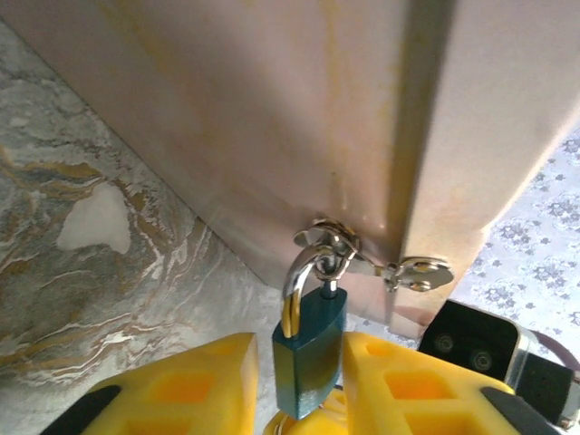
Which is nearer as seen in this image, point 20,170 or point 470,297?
point 20,170

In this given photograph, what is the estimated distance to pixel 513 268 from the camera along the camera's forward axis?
0.63m

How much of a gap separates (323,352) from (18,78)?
86 millimetres

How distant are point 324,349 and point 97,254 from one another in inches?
2.46

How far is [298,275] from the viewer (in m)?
0.08

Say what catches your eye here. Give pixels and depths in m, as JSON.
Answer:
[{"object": "hasp", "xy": [331, 246], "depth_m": 0.080}, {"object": "padlock", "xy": [308, 349], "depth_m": 0.083}]

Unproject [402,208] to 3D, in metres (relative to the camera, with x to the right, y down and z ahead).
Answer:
(0.020, -0.002, 0.066)

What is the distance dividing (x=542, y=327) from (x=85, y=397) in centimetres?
72.5

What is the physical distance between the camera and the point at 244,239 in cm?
13.1

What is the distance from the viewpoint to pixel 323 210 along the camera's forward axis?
3.13 inches

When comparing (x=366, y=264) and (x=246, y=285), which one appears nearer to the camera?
(x=366, y=264)

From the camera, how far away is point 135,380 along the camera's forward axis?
0.216 ft

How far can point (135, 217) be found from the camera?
99 mm

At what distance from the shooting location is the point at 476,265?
25.46 inches

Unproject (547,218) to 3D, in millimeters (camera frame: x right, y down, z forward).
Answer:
(447, 1, 621)

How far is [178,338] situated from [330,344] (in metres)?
0.07

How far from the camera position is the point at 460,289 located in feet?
2.13

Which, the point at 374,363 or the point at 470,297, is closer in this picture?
the point at 374,363
